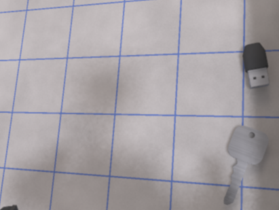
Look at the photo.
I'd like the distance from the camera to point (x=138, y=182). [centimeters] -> ~18.9 centimeters
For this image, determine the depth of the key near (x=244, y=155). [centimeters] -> ~16.8 centimeters
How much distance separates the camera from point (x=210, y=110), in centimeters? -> ~18.5 centimeters
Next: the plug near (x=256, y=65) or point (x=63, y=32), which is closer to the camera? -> the plug near (x=256, y=65)
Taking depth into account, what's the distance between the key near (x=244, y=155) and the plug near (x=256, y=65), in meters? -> ~0.061 meters
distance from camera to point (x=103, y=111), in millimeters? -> ~209 millimeters
